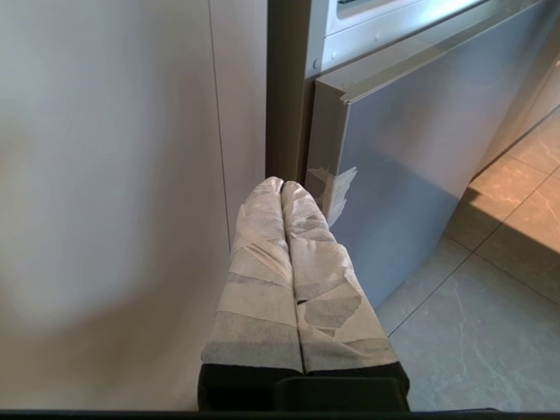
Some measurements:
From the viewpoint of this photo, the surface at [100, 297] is 41 cm away.
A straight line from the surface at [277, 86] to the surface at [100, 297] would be 32 cm long.
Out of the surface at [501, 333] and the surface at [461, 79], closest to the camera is the surface at [461, 79].
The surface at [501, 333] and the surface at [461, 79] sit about 80 cm from each other.
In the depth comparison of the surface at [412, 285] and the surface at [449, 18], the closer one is the surface at [449, 18].
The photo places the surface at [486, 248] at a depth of 127 cm.
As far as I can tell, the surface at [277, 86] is 46 cm from the camera.
